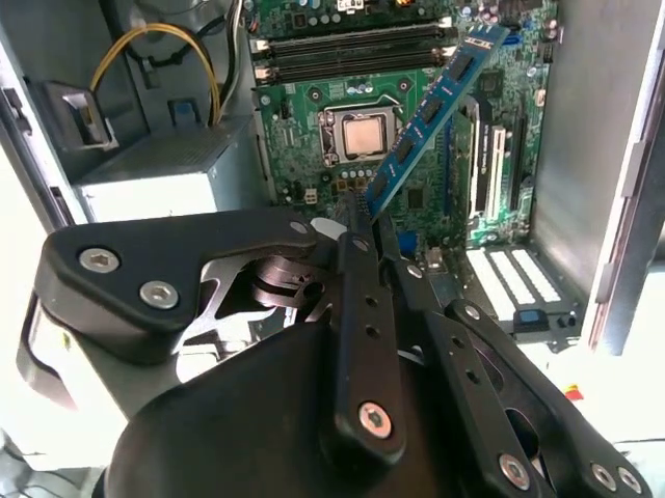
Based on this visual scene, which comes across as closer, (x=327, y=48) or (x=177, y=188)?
(x=177, y=188)

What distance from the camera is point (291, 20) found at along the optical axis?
0.321 m

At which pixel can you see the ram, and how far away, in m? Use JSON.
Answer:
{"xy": [429, 108], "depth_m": 0.159}

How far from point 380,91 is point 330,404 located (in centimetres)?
32.2

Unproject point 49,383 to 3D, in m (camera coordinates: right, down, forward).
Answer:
(-0.058, 0.028, 0.084)

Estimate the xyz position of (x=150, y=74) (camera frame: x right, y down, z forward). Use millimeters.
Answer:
(-157, -149, 354)

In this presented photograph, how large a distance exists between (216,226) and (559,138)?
0.332m

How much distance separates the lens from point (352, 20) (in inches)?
12.35

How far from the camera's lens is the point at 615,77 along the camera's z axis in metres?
0.258

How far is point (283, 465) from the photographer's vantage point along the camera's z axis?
0.199 ft

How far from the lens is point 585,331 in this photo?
0.279m

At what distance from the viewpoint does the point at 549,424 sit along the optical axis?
90 mm

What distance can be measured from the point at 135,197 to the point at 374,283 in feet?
0.637

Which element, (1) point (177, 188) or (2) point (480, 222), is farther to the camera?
(2) point (480, 222)

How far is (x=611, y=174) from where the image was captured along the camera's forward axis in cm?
27.3

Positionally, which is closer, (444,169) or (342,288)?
(342,288)

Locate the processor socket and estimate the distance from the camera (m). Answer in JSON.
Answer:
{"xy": [360, 136], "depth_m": 0.361}

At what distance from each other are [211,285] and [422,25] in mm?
296

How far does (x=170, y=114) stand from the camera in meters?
0.370
